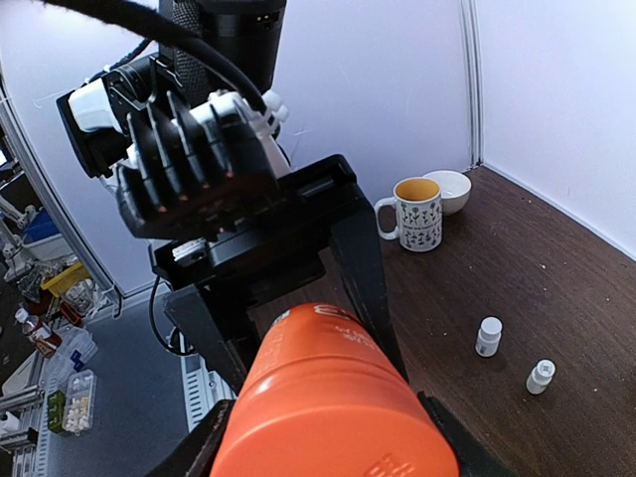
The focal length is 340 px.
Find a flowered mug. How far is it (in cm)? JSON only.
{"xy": [417, 214], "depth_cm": 56.9}
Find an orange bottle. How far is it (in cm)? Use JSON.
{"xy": [328, 417], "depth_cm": 5.1}
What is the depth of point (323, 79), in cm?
64.3
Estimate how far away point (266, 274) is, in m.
0.161
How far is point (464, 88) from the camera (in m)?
0.773
